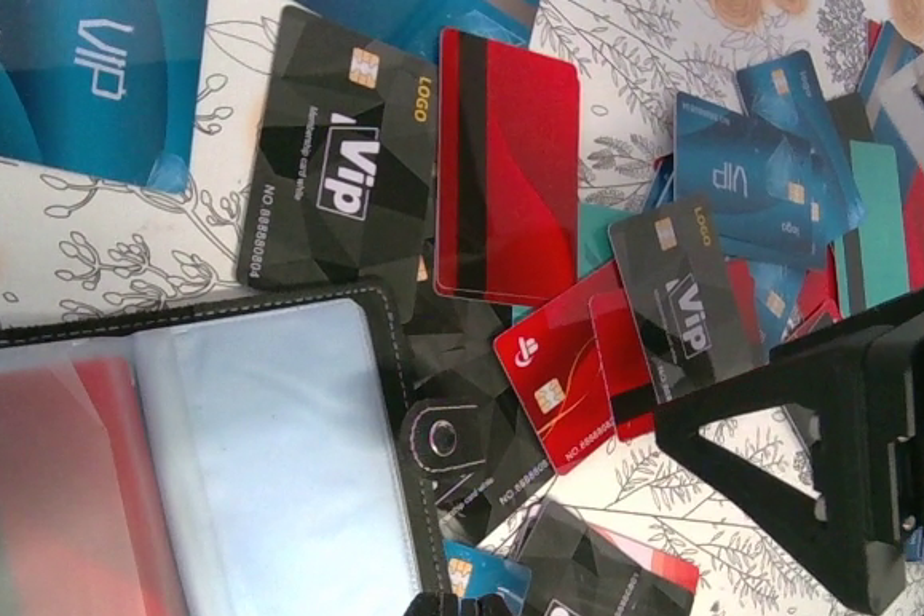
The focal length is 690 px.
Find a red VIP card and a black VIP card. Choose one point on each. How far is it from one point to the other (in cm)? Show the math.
Red VIP card: at (505, 262), depth ≈ 22.9 cm
Black VIP card: at (340, 184), depth ≈ 20.5 cm
Gap across the image ≈ 5.4 cm
Depth gap = 22.9 - 20.5 = 2.4 cm
Straight-line distance = √(gap across the image² + depth gap²) = √(5.4² + 2.4²) = 5.9 cm
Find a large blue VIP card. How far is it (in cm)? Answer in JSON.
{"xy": [72, 96], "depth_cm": 17.3}
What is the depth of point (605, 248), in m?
0.251
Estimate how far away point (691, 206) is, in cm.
26.9
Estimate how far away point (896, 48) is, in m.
0.359
